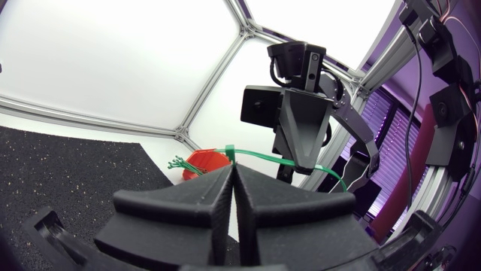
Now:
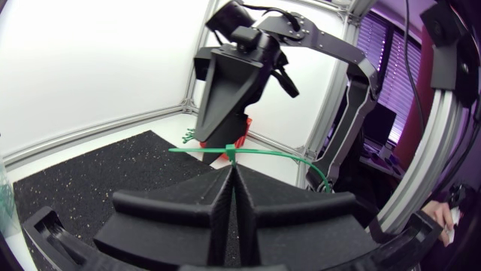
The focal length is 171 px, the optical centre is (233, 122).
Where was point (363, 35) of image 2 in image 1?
[367, 108]
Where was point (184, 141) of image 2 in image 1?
[169, 167]
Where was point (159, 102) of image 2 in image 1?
[156, 120]
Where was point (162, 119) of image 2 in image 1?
[153, 137]
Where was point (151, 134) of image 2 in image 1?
[138, 147]
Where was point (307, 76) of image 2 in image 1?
hidden
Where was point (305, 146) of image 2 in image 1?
hidden
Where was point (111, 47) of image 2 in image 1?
[132, 48]
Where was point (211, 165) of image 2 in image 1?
hidden
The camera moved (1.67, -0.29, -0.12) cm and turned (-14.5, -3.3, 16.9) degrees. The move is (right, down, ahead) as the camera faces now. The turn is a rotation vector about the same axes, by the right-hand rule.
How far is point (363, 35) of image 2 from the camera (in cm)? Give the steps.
Match in image 1: (367, 108)
Lens distortion: too large to triangulate
Estimated depth ≈ 172.1 cm
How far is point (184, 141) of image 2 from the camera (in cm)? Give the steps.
Match in image 1: (169, 167)
Lens distortion: too large to triangulate
Estimated depth ≈ 50.3 cm
